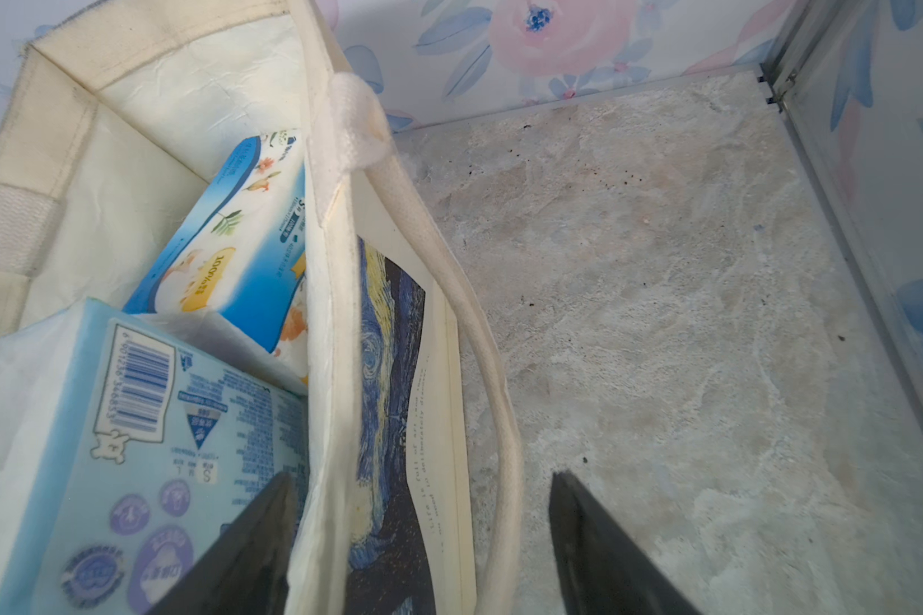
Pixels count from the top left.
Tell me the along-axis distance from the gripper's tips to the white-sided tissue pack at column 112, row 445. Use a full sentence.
For the fingertips to be even with the white-sided tissue pack at column 112, row 445, the arm must advance 24 mm.
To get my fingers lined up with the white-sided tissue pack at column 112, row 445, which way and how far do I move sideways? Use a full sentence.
Compared with the fingertips, the white-sided tissue pack at column 112, row 445 sits off to the side by 104 mm to the left.
